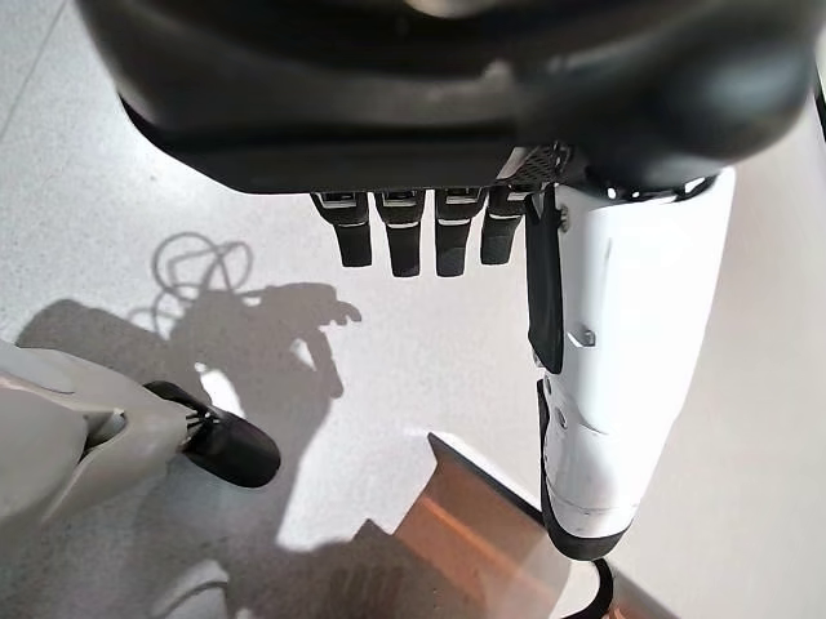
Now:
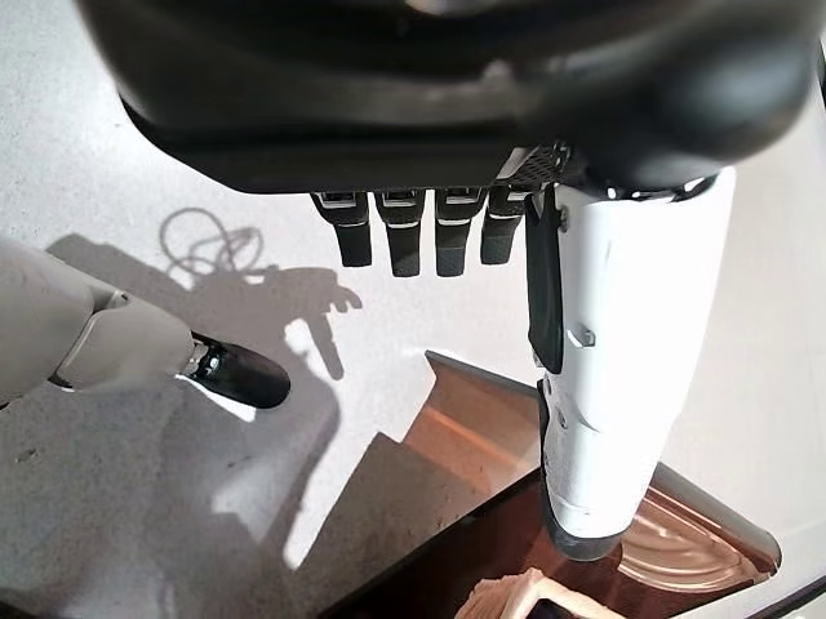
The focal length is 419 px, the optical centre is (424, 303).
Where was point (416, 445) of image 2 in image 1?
[407, 539]
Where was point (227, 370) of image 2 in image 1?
[217, 443]
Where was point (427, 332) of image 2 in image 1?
[433, 412]
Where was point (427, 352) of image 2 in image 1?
[430, 435]
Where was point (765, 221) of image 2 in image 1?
[785, 322]
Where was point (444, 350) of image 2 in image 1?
[449, 434]
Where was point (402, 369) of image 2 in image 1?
[401, 451]
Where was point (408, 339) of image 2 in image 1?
[411, 418]
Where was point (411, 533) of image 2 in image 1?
out of view
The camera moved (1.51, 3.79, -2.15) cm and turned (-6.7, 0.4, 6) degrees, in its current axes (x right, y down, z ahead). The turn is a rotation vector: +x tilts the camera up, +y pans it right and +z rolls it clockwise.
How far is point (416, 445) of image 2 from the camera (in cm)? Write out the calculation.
In image 1: (407, 539)
Lens distortion: small
Corrected for the turn = (407, 539) rotated by (6.7, -0.4, -6) degrees = (426, 479)
Shift in y = 479 - 445 = 34 px
Pixels from centre = 479 - 303 = 176 px
Depth = (focal length * move down - pixels from centre * move ahead) / shift = (419 * 3.79 - 176 * (-2.15)) / 34 = (1588.01 - (-378.4)) / 34 = 1966.41 / 34 = 57.8 cm
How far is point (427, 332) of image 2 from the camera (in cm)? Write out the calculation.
In image 1: (433, 412)
Lens distortion: small
Corrected for the turn = (433, 412) rotated by (6.7, -0.4, -6) degrees = (438, 360)
Shift in y = 360 - 332 = 28 px
Pixels from centre = 360 - 303 = 57 px
Depth = (focal length * move down - pixels from centre * move ahead) / shift = (419 * 3.79 - 57 * (-2.15)) / 28 = (1588.01 - (-122.55)) / 28 = 1710.56 / 28 = 61.1 cm
